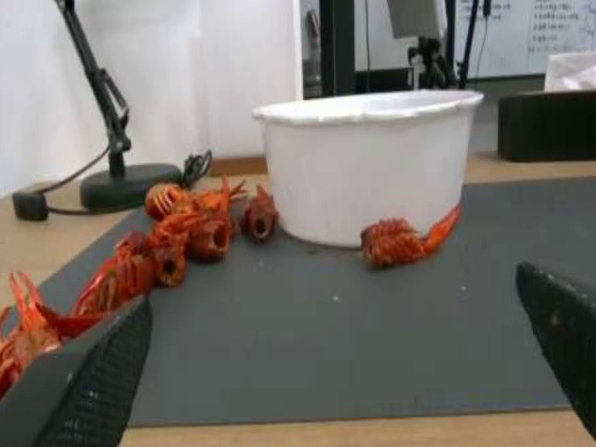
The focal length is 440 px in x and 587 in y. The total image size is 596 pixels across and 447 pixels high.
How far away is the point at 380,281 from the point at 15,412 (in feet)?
0.894

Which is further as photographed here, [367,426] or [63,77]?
[63,77]

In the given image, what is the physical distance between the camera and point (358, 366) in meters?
0.233

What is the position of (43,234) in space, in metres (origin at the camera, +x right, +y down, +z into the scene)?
(-0.300, 0.010, 0.511)

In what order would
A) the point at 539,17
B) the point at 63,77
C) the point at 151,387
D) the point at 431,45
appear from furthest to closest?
the point at 539,17
the point at 431,45
the point at 63,77
the point at 151,387

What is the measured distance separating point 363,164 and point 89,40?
0.607 metres

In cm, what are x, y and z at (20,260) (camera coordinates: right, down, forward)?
(-27.8, 2.8, 43.1)

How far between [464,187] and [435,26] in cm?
80.3

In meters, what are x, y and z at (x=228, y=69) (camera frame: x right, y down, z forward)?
(-0.114, -0.186, 0.722)

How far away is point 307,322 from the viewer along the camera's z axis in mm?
279

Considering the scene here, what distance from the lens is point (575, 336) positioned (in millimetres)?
95

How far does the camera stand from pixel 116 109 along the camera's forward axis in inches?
25.28

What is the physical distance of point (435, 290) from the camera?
1.002 ft

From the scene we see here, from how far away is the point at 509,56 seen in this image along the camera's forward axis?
2434 mm

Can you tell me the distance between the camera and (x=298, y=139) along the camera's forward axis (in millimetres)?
373

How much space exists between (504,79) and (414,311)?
253.8 cm

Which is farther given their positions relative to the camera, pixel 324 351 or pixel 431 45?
pixel 431 45

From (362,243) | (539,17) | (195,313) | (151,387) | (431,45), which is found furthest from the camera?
(539,17)

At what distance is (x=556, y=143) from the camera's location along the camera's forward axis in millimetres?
663

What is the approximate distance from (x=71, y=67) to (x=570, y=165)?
2.641ft

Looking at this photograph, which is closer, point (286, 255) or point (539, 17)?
point (286, 255)

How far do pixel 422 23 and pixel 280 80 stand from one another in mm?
766

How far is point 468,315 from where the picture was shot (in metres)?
0.271
